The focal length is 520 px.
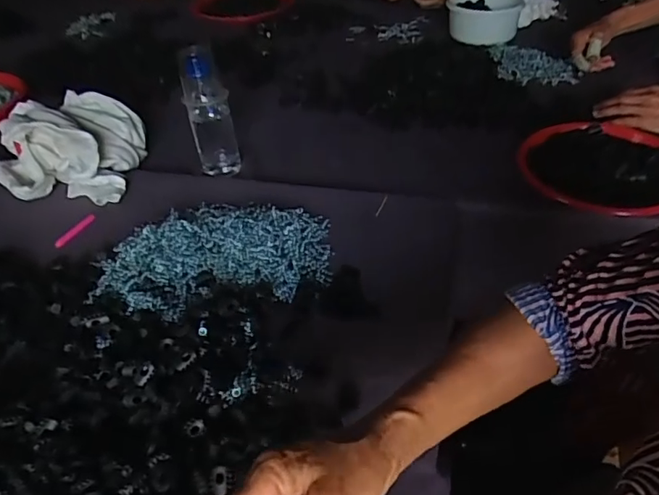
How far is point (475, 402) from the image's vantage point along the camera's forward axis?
0.374 meters

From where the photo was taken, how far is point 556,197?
0.691 m

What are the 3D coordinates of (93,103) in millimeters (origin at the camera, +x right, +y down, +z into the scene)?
(-361, -221, 819)

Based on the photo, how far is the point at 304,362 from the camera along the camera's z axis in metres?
0.510

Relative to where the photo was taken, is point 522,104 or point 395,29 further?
point 395,29

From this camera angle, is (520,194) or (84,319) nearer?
(84,319)

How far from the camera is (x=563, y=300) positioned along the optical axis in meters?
0.382

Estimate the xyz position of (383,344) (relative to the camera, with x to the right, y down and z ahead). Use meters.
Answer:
(0.056, 0.099, 0.530)

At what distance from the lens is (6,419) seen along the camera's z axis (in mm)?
450

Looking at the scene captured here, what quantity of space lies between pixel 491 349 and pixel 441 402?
0.188 ft

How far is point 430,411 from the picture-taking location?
1.118ft

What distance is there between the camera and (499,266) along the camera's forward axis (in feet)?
2.278

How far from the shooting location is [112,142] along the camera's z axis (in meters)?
0.784

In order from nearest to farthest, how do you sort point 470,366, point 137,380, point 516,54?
1. point 470,366
2. point 137,380
3. point 516,54

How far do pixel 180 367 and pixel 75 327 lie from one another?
5.77 inches

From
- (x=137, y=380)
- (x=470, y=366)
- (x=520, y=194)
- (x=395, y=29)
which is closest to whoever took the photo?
(x=470, y=366)

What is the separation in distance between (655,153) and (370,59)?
24.80 inches

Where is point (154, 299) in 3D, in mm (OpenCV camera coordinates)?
(-185, 55, 562)

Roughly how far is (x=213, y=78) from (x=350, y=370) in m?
0.450

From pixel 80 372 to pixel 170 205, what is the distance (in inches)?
12.46

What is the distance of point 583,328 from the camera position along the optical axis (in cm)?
37.3

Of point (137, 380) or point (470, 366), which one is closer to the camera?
point (470, 366)

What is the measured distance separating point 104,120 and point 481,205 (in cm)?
56.8
